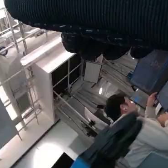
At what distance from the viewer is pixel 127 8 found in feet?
0.201

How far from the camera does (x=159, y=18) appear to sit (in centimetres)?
5.8

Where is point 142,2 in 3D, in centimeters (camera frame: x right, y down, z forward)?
(1.9, -2.7, 5.8)

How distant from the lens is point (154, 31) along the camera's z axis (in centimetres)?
6.0

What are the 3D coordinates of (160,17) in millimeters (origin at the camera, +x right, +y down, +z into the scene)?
(25, -22, 57)

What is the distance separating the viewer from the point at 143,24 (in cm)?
6.1

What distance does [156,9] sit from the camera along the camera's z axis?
0.057 meters

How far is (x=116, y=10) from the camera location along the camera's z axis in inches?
2.48

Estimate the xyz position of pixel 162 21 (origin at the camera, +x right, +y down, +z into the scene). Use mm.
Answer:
(25, -20, 58)

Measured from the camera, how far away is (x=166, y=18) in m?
0.056

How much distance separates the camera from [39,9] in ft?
0.250

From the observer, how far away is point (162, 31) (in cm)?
5.9
